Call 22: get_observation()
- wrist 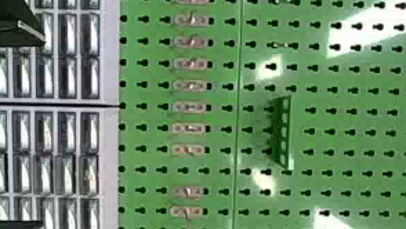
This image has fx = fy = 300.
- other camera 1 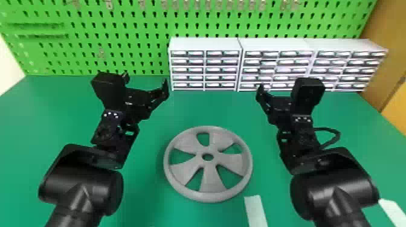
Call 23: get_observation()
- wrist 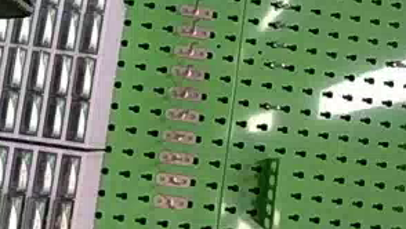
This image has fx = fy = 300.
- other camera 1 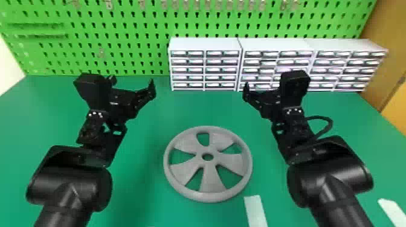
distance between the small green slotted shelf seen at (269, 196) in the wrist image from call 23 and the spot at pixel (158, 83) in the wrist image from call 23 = 35.5 centimetres
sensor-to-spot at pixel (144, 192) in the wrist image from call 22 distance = 70.3 centimetres
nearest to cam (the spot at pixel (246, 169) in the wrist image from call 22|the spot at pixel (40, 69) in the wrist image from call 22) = the spot at pixel (40, 69) in the wrist image from call 22
